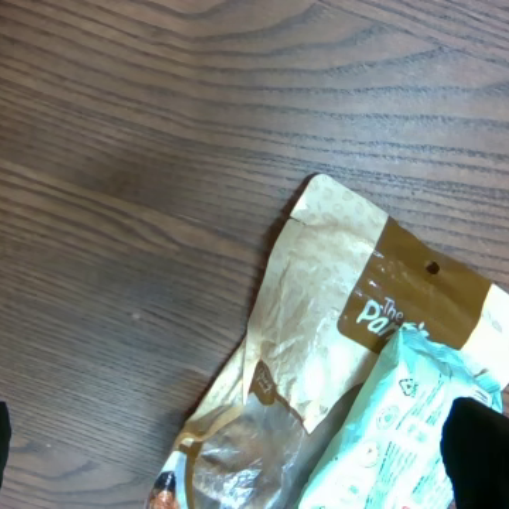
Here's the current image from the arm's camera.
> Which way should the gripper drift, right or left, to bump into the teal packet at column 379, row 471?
Right.
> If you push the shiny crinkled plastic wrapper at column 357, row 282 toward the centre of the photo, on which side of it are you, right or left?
Right.
